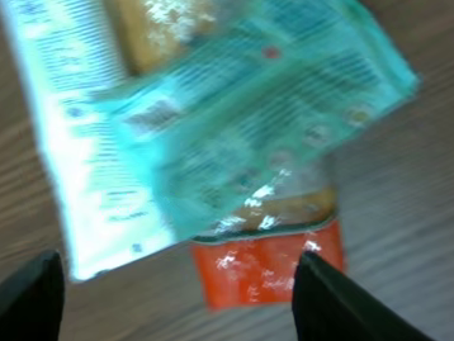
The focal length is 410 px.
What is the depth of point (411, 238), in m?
0.24
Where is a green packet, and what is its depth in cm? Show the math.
Position in the image: (226, 119)
Edges: (135, 176), (372, 17)
Size in the image = sqrt((372 - 135)^2 + (176 - 17)^2) = 285 px
True size: about 12.3 cm
Depth = focal length * true size / size in the image = 410 * 12.3 / 285 = 17.7 cm
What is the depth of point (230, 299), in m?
0.24
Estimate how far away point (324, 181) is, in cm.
19.8
